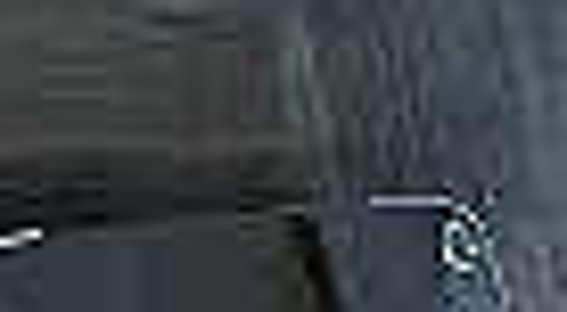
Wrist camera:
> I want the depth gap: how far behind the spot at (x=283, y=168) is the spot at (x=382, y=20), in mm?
The spot at (x=382, y=20) sits 183 mm further back.
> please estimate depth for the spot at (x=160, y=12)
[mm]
Around 1017 mm.
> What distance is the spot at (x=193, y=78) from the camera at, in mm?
The depth is 1013 mm.
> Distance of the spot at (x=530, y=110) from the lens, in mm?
It's 1377 mm away.
